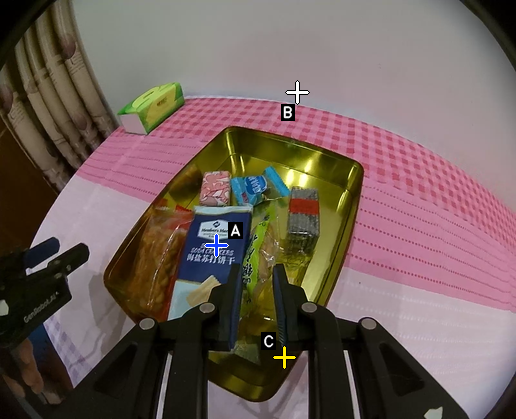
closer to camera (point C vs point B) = point C
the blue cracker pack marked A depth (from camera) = 144 mm
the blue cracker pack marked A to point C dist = 112 mm
